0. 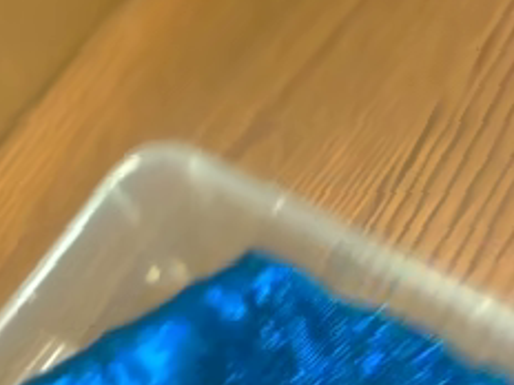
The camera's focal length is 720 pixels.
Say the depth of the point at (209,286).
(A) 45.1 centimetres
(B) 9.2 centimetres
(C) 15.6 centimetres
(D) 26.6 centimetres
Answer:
(D)
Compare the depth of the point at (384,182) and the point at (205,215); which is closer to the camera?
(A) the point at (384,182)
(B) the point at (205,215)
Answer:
(B)
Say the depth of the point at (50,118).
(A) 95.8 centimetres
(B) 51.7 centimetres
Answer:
(B)
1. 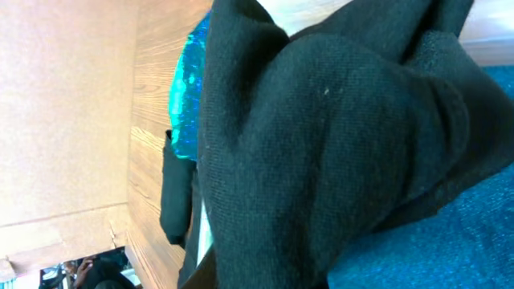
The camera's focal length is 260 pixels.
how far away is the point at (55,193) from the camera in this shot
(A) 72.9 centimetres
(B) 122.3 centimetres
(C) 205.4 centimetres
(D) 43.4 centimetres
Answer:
(A)
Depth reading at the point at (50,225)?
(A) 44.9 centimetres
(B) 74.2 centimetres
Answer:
(B)
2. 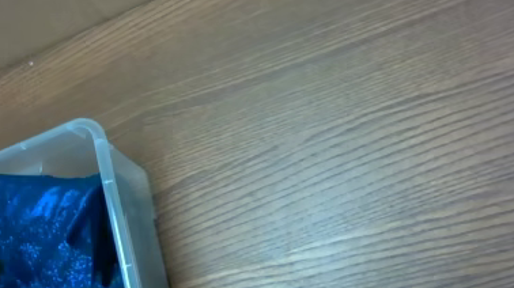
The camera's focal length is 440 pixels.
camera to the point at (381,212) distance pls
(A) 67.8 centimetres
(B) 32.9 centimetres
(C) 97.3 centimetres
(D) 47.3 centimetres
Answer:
(D)
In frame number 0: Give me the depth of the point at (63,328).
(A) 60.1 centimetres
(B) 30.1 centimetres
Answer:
(B)
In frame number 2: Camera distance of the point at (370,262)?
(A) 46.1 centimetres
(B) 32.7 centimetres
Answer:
(A)
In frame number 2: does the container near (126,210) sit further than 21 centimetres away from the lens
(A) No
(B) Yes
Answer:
(B)
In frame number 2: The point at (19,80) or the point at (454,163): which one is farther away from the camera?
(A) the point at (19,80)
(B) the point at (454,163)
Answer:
(A)
